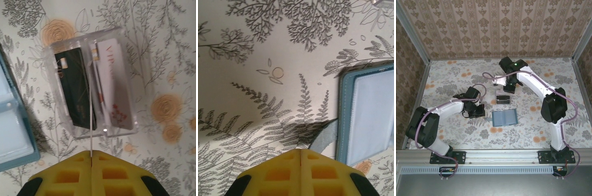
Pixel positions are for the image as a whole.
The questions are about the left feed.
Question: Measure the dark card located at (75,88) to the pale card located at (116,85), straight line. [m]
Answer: 0.044

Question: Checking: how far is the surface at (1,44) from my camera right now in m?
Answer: 0.181

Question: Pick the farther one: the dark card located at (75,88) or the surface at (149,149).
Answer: surface at (149,149)

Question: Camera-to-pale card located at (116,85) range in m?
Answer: 0.157

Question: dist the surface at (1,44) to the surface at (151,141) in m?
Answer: 0.238

